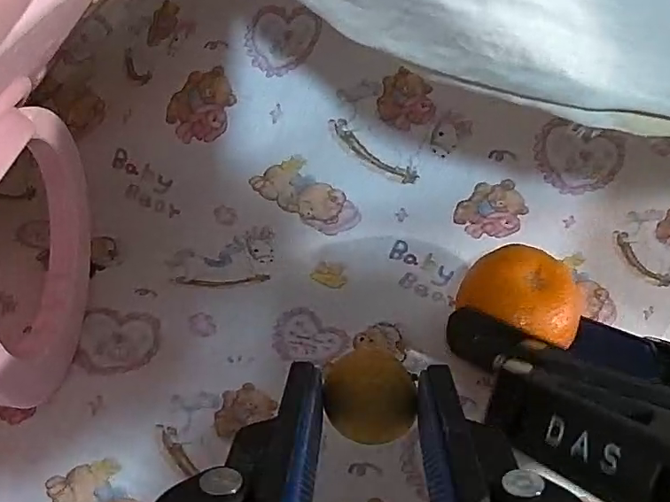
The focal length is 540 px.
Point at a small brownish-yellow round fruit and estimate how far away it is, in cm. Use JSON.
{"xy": [368, 392], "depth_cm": 11.1}
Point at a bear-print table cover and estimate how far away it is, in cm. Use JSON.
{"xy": [294, 196], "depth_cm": 22.9}
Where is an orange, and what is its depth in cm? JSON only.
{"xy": [516, 284], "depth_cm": 19.4}
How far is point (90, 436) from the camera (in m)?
0.155
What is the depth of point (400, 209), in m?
0.230
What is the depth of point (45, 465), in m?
0.144
